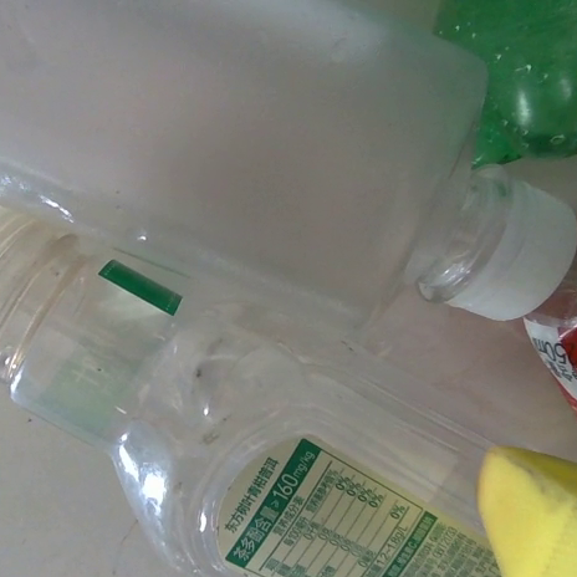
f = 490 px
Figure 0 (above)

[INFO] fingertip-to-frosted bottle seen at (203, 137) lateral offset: Left: 0.5 cm.
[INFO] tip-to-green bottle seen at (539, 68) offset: Right: 5.4 cm, up: 7.0 cm and forward: 2.7 cm.
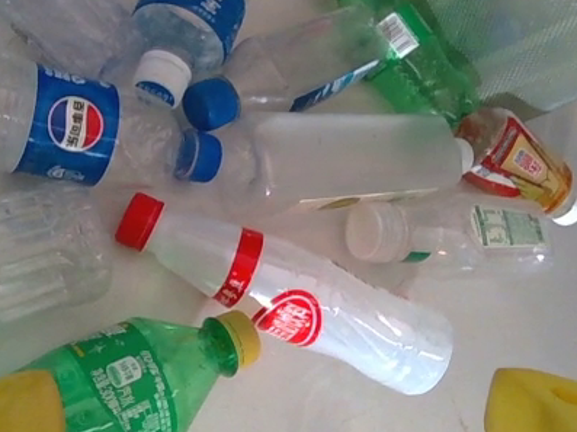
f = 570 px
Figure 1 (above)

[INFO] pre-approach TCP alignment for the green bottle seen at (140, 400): Left: 5.4 cm and down: 11.3 cm.
